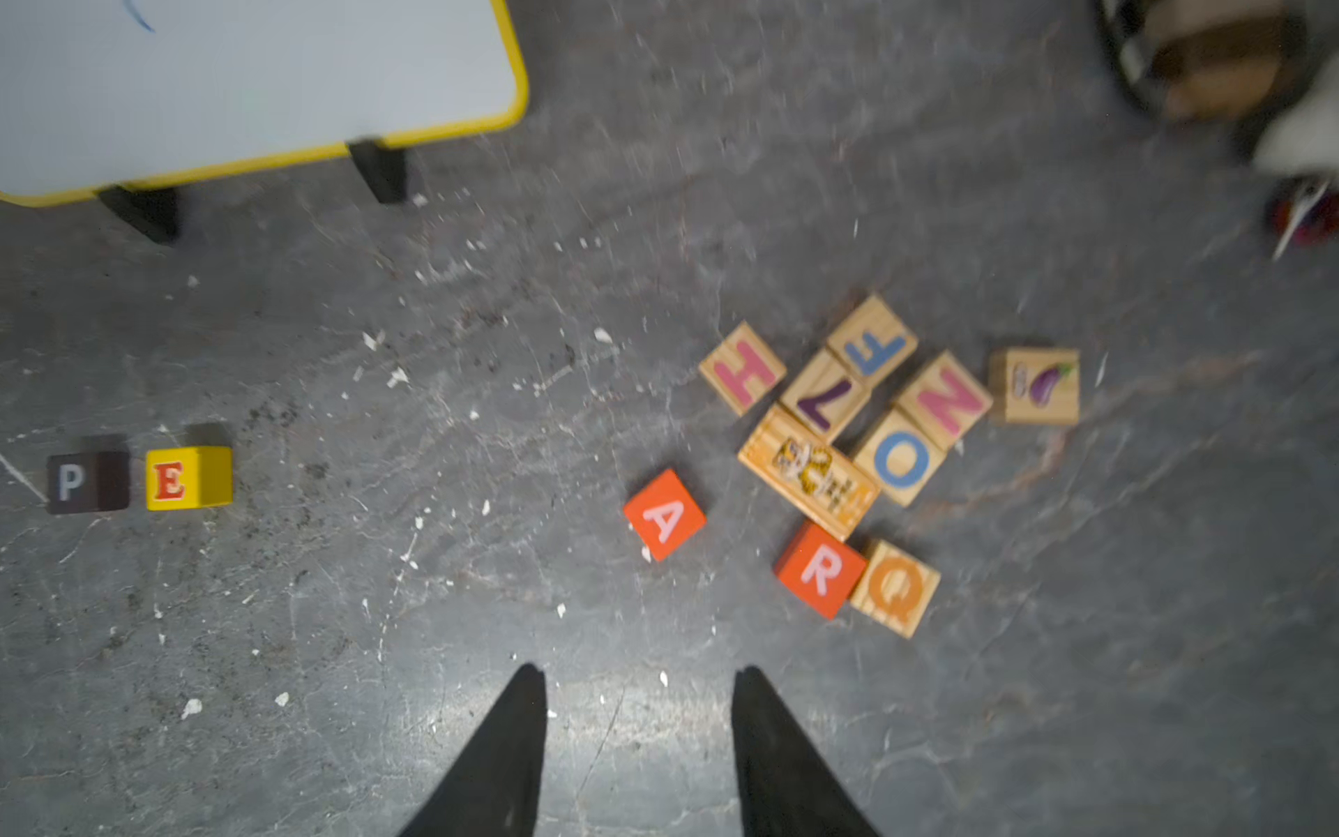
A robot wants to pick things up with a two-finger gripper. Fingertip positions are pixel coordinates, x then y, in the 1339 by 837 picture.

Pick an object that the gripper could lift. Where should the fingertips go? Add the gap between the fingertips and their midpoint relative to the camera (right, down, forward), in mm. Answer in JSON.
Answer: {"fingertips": [[624, 547], [706, 475]], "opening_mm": 52, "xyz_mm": [10, 42, 230]}

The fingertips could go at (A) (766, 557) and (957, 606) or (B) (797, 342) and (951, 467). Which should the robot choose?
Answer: B

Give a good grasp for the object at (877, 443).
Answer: [[803, 341], [907, 512]]

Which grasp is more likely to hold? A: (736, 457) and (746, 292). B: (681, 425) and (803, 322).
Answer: B

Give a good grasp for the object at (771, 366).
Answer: [[702, 411], [778, 334]]

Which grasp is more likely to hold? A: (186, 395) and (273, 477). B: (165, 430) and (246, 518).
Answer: B

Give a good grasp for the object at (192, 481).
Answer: [[200, 420], [204, 533]]

